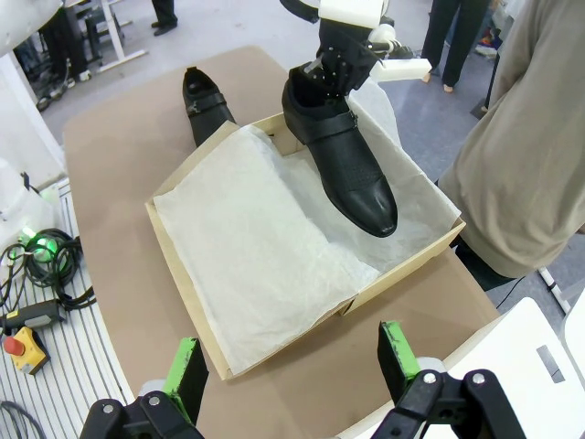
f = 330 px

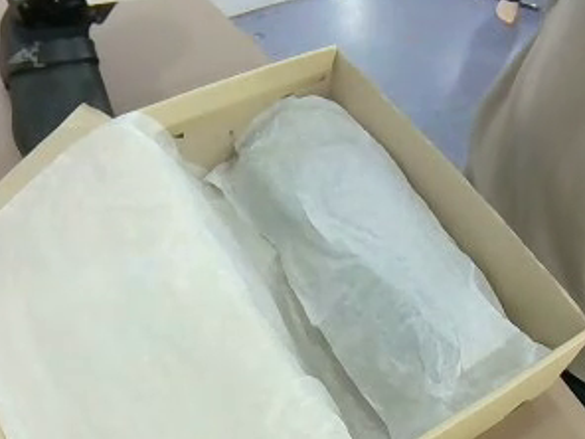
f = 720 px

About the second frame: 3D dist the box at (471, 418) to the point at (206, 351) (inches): 6.7
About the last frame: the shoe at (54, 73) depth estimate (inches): 23.5
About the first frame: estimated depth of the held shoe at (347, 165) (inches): 15.2
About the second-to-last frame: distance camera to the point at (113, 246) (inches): 23.0
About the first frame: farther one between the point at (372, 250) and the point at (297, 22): point at (297, 22)
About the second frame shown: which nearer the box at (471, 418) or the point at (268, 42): box at (471, 418)
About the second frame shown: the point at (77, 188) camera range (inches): 19.0
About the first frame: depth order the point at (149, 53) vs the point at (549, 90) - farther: point at (149, 53)
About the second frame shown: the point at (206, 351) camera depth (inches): 17.3
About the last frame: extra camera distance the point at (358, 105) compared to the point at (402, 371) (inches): 5.3
